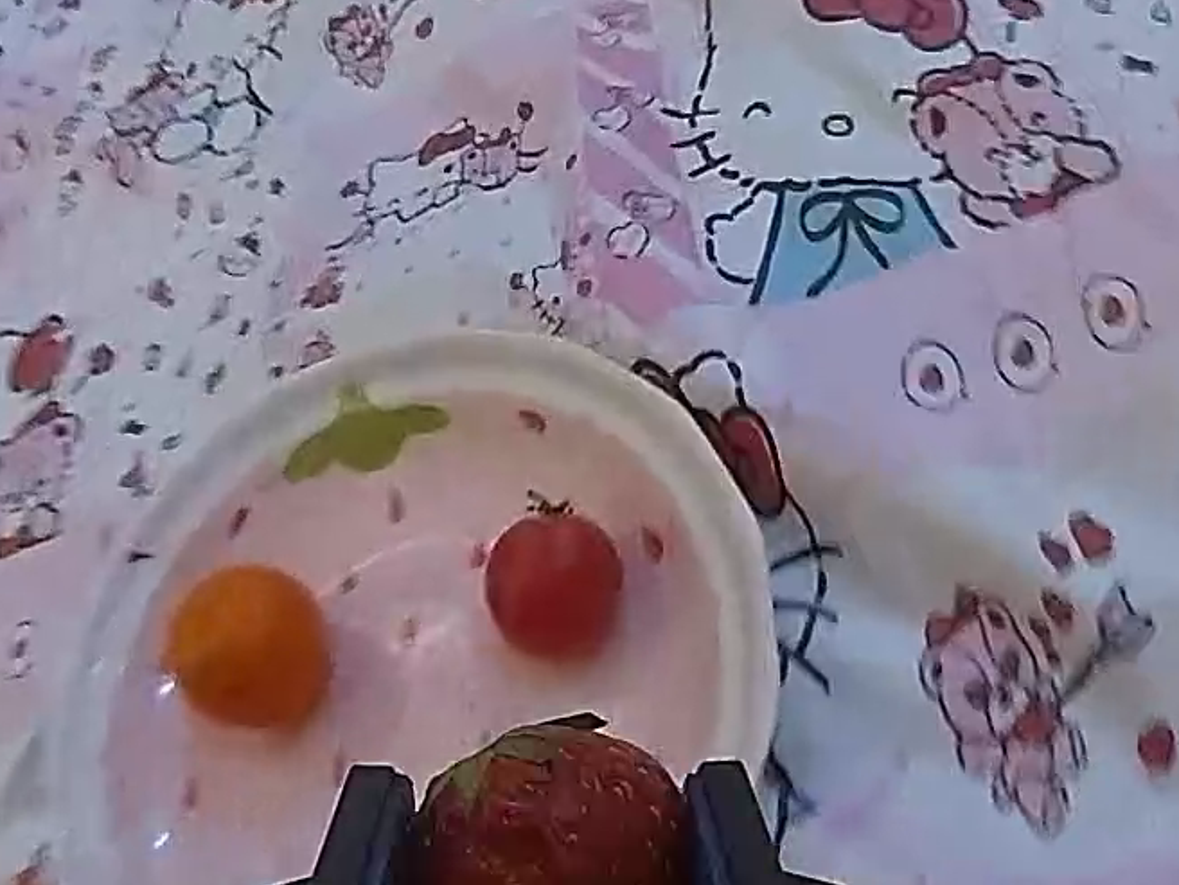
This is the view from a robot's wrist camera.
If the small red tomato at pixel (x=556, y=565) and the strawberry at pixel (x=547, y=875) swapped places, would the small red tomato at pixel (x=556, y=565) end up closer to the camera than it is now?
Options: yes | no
yes
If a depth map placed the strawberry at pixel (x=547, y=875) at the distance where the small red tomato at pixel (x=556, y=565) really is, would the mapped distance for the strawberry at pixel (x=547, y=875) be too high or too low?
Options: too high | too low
too high
